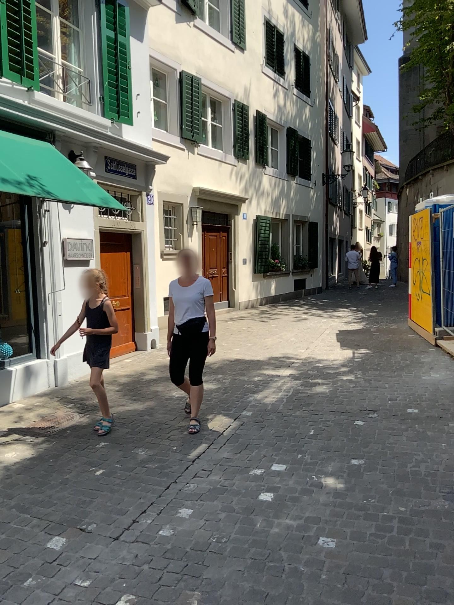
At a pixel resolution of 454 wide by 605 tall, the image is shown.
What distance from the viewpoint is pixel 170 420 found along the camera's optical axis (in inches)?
186

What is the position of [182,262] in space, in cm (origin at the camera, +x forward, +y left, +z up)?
(450, 41, 34)

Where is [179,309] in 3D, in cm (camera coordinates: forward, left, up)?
(454, 43, -8)

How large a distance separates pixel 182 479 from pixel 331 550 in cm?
125

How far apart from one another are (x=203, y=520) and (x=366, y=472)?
1.21m

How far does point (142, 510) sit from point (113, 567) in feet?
1.79

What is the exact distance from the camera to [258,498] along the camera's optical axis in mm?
3207

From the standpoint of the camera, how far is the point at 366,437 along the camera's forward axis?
411cm

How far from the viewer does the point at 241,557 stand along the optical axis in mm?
2604

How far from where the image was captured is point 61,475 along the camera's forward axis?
3598mm

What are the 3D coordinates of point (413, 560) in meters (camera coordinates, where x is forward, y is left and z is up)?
(2.50, -0.92, -1.29)

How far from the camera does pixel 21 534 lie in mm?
2877

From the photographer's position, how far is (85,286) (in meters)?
4.50

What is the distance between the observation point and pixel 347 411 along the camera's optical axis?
15.7ft

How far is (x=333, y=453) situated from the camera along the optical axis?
12.6ft
